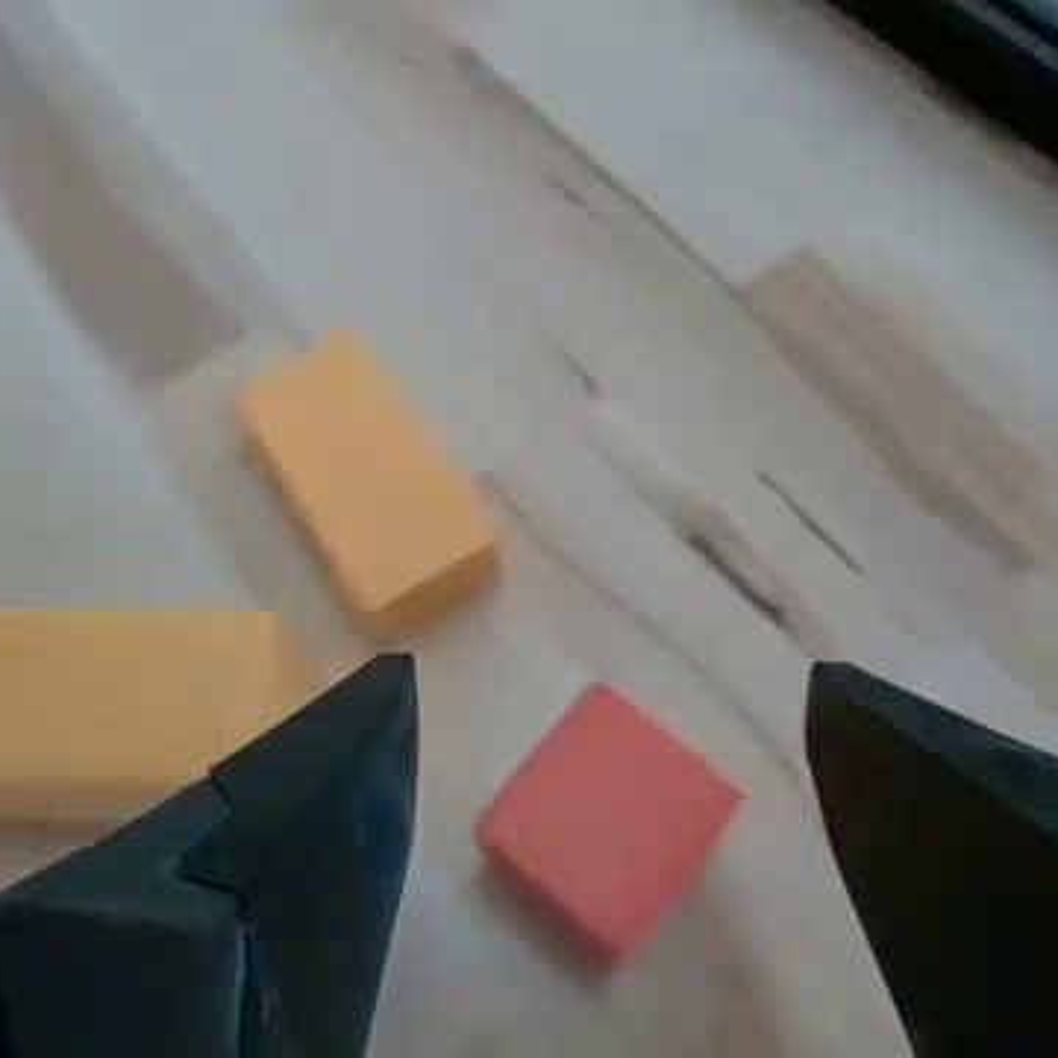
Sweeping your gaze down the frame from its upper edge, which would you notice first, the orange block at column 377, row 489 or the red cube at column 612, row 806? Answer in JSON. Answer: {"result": "the orange block"}
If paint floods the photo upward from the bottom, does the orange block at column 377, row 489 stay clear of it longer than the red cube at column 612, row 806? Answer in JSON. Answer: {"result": "yes"}
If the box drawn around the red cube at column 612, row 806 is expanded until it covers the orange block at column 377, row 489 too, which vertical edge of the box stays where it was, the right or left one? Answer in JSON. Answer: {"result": "right"}
